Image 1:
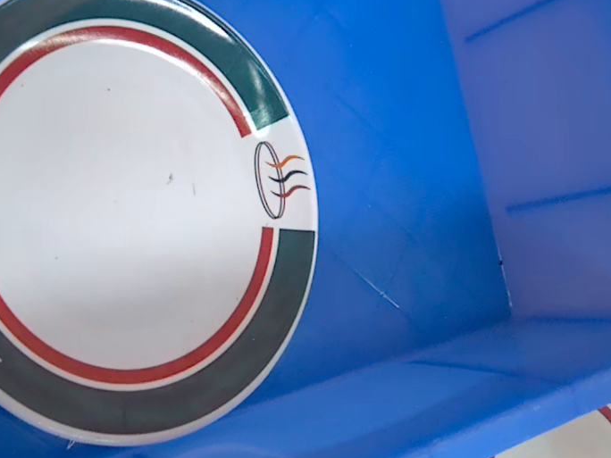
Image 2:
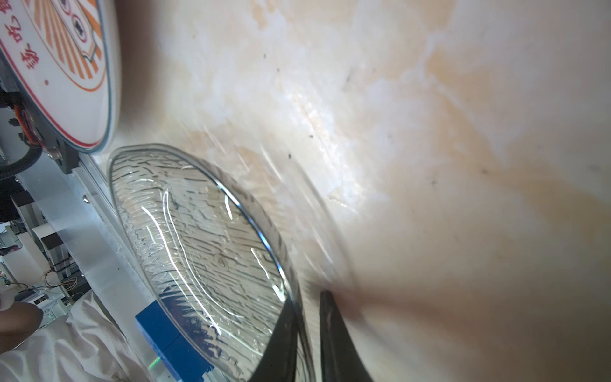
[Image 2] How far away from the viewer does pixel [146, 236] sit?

16.2 centimeters

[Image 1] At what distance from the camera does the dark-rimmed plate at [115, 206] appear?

23.9 centimeters

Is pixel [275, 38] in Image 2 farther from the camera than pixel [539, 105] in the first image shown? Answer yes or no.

no

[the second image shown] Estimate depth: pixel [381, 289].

7.9 centimeters

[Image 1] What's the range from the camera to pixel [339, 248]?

31.8 centimeters

